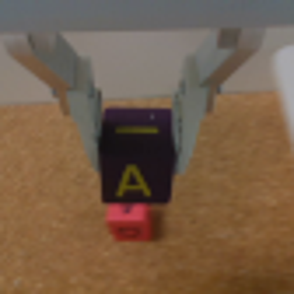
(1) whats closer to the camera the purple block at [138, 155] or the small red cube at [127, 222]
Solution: The purple block.
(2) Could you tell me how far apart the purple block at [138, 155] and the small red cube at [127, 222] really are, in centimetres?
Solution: 16.9 cm.
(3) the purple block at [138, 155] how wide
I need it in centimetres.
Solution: 3.2 cm.
